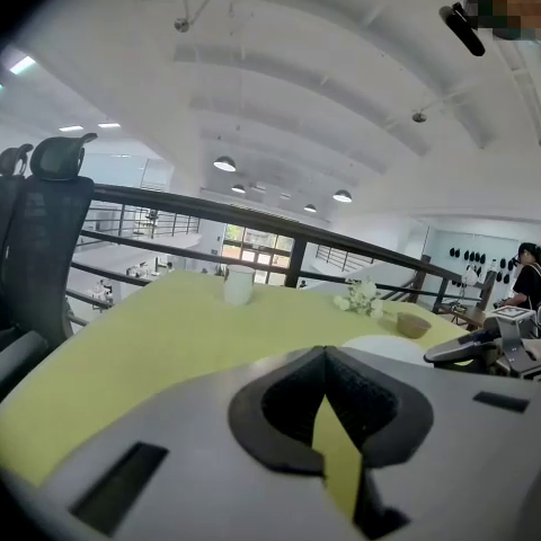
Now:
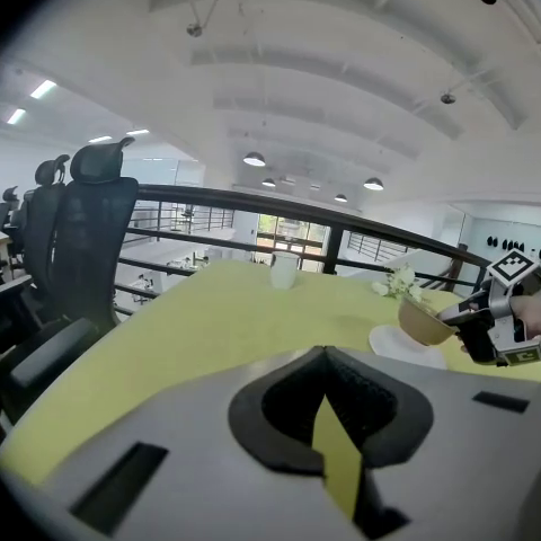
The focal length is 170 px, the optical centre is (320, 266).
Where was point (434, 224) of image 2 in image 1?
[399, 237]
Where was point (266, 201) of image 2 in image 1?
[232, 210]
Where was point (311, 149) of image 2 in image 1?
[283, 158]
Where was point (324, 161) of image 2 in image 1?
[295, 171]
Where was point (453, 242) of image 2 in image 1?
[417, 254]
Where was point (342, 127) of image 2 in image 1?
[315, 139]
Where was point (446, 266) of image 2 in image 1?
[410, 277]
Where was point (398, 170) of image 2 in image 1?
[367, 184]
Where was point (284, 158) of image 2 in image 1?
[256, 164]
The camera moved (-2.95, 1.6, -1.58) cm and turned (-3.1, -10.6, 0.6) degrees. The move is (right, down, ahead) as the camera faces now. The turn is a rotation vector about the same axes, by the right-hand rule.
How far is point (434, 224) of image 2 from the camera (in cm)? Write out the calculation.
Match in image 1: (399, 237)
Lens distortion: too large to triangulate
Depth by eye ≈ 365.1 cm
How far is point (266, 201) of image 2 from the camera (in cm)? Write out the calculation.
Match in image 1: (232, 210)
Lens distortion: too large to triangulate
Depth by eye ≈ 68.1 cm
